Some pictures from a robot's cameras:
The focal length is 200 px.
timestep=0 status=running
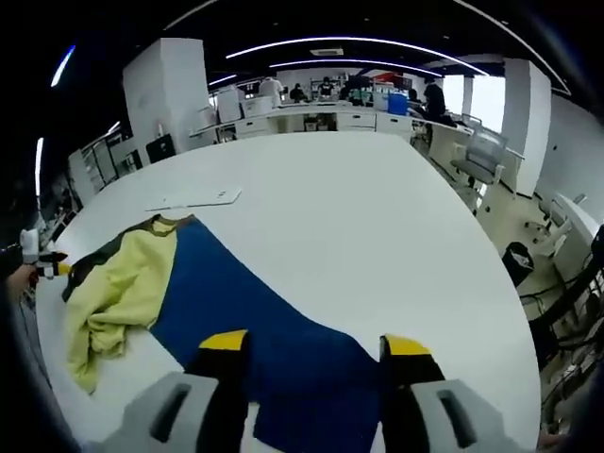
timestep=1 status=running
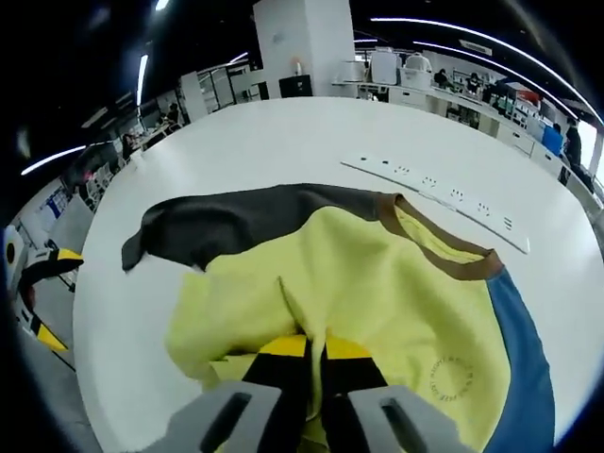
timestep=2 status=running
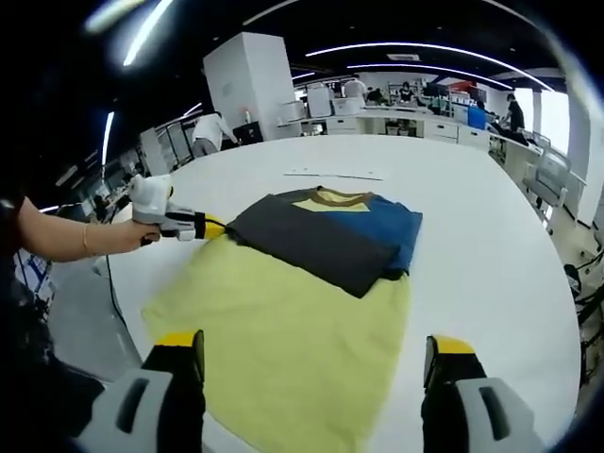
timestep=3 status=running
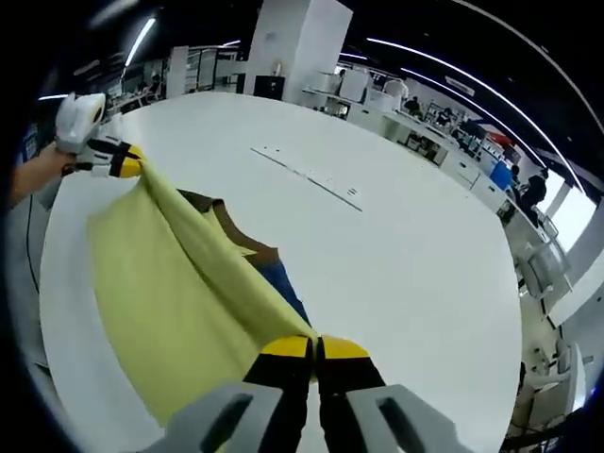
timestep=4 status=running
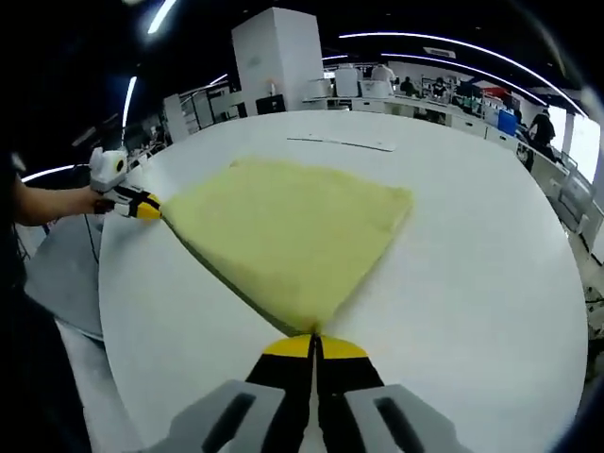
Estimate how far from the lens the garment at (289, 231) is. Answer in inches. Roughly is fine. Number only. 8
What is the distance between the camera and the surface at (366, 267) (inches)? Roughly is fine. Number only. 6
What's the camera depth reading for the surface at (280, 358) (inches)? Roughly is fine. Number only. 3
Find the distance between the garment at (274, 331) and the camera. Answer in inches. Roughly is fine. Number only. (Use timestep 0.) 6
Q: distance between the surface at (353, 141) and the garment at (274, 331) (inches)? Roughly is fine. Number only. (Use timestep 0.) 26
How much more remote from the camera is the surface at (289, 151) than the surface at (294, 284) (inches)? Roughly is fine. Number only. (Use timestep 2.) 22
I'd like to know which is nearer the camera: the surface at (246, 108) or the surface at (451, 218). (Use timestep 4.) surface at (451, 218)
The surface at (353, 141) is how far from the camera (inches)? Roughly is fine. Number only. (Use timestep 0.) 24
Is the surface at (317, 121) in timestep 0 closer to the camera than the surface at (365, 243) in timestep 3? Nope
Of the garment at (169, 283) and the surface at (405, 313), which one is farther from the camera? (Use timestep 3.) surface at (405, 313)
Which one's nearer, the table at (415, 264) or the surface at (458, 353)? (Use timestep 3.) surface at (458, 353)
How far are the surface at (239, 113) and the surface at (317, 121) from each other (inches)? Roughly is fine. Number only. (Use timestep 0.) 105
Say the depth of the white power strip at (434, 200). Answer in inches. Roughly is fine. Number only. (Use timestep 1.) 8
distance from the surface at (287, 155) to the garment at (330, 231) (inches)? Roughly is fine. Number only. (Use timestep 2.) 22
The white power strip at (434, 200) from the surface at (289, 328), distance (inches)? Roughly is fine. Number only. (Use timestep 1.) 8
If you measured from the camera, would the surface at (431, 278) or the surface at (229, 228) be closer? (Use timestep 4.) surface at (431, 278)
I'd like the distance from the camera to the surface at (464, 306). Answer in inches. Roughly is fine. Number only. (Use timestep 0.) 6
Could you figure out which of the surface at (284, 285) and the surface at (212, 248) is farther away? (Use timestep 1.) surface at (212, 248)
